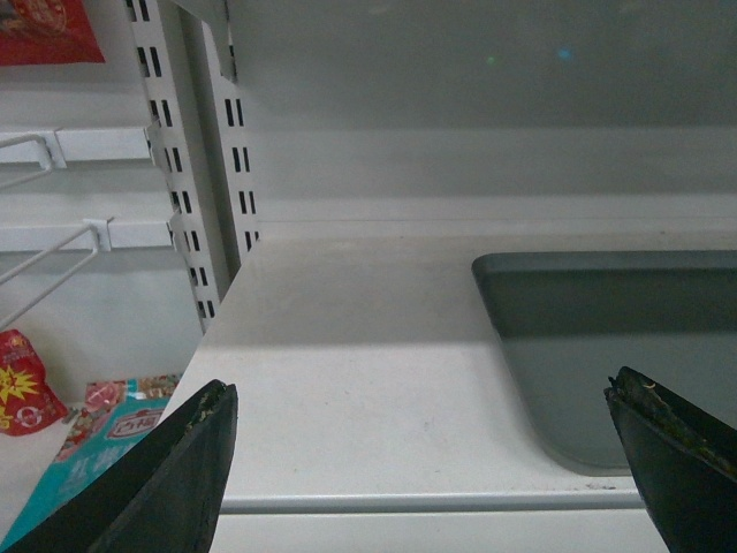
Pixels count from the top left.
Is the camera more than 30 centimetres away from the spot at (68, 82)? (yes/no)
yes
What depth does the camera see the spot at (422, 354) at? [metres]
0.361 metres
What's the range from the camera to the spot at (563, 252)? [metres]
0.471 metres
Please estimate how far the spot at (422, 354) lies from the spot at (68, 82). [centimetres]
43.4 centimetres
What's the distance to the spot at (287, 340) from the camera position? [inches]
15.0 inches
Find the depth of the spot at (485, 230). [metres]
0.552 metres
